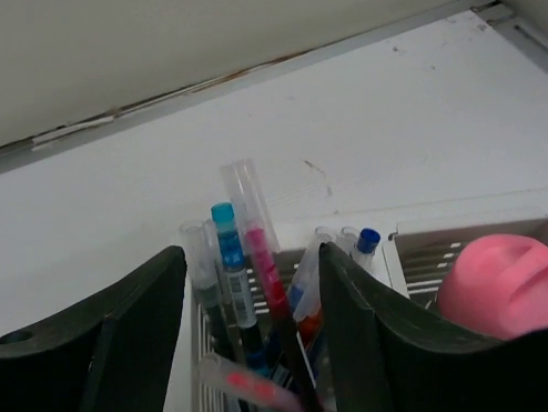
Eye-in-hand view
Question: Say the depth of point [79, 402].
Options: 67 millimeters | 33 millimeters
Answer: 67 millimeters

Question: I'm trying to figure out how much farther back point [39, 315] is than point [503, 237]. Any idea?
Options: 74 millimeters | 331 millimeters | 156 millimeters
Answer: 156 millimeters

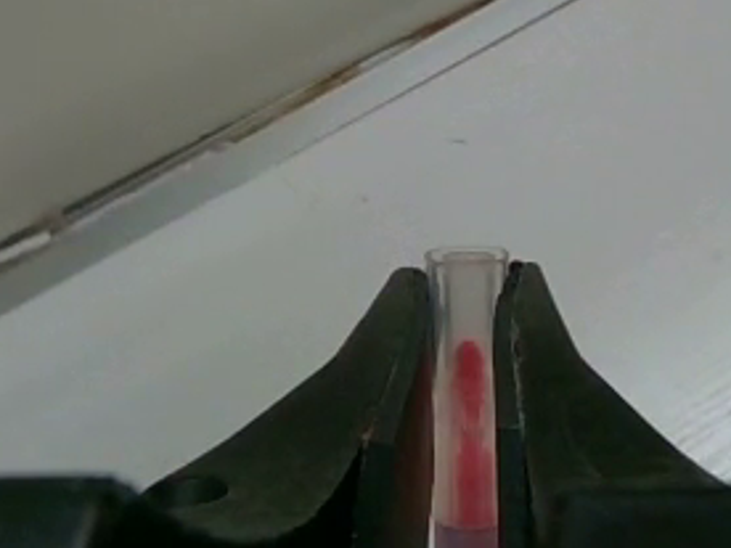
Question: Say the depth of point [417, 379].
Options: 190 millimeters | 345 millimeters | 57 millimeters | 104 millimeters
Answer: 104 millimeters

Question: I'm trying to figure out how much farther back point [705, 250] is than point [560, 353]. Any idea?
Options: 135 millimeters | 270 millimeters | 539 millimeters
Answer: 270 millimeters

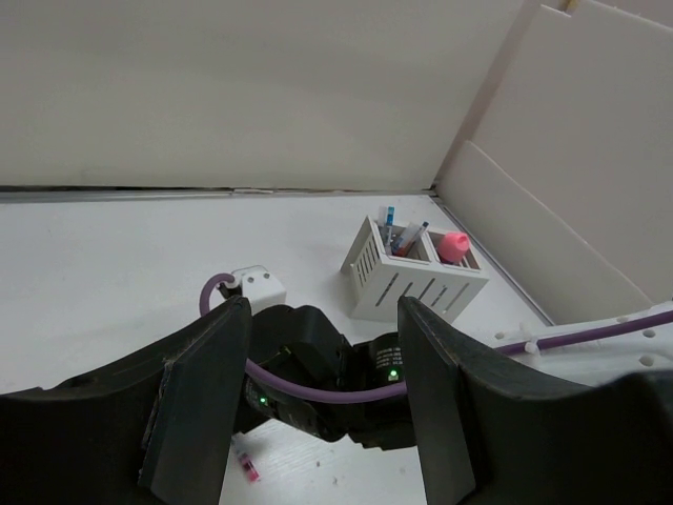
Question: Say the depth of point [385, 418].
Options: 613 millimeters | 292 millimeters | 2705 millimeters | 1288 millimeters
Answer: 292 millimeters

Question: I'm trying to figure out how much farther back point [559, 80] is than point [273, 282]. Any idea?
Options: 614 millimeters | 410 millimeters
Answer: 410 millimeters

